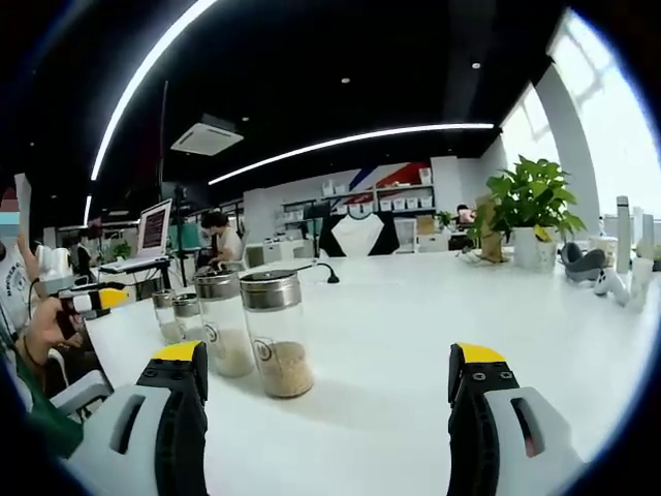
Input: which is deeper the white table at pixel x=413, y=341 or the spot at pixel x=340, y=177
(a) the white table at pixel x=413, y=341
(b) the spot at pixel x=340, y=177
Output: (b)
Input: Work out how far the spot at pixel x=389, y=410 is from the camera's viewpoint.
(a) 6.9 centimetres
(b) 14.4 centimetres
Output: (b)
Input: Figure out the depth difference between the spot at pixel x=329, y=150 and the closer spot at pixel x=223, y=362
(a) 457.4 centimetres
(b) 293.1 centimetres
(c) 713.7 centimetres
Output: (a)
Input: How long would a straight line from the white table at pixel x=413, y=341 to the spot at pixel x=340, y=177 be?
(a) 549.5 centimetres
(b) 290.5 centimetres
(c) 81.2 centimetres
(d) 153.5 centimetres
Output: (a)
Input: Work out how far the spot at pixel x=223, y=362 is from the spot at pixel x=389, y=410.
(a) 9.2 centimetres
(b) 4.7 centimetres
(c) 18.1 centimetres
(d) 2.4 centimetres
Output: (c)
